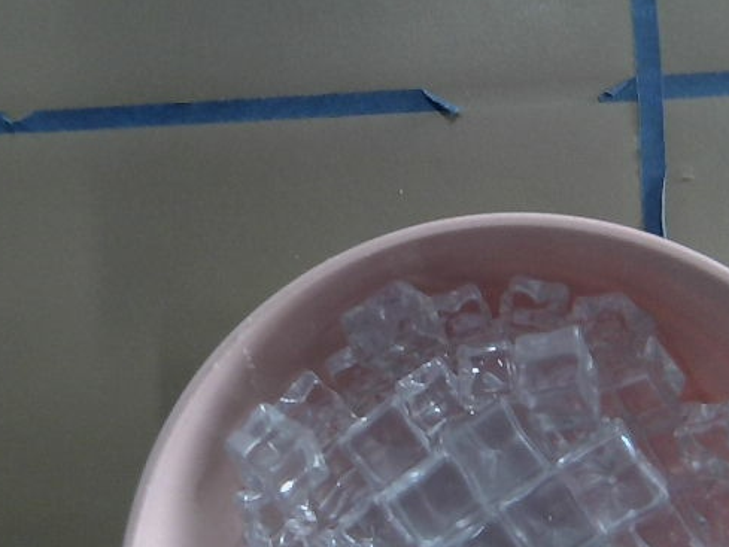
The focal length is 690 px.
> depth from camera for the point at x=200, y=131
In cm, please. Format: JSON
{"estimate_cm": 29.4}
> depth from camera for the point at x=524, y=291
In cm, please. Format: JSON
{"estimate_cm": 21.5}
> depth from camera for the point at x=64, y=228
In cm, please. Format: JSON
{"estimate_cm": 29.7}
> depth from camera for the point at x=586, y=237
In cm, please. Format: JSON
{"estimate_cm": 17.6}
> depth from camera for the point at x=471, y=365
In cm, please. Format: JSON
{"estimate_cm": 21.6}
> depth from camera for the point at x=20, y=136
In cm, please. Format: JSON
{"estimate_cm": 30.2}
